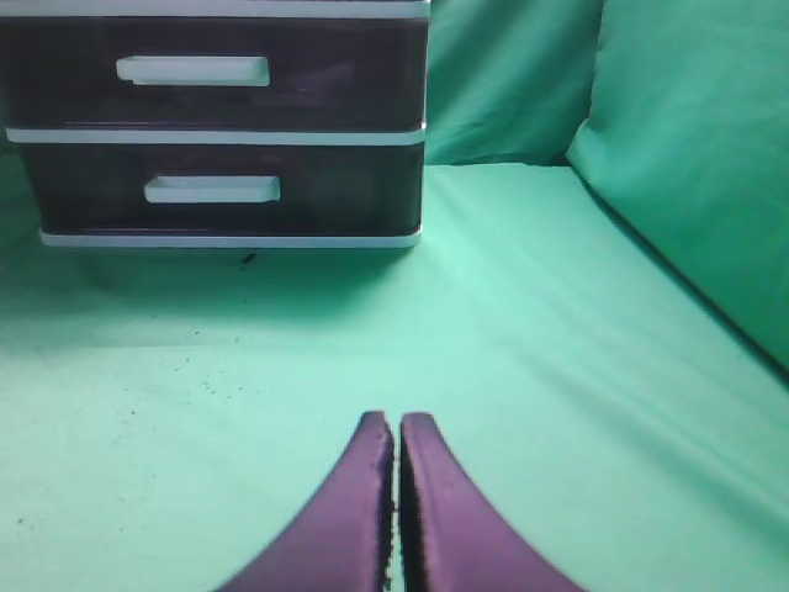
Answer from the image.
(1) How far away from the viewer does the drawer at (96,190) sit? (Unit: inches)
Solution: About 19.8 inches.
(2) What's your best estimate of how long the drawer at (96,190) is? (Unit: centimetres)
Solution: Roughly 32.1 centimetres at its longest.
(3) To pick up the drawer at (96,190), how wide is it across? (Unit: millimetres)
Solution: That'd be about 77 millimetres.
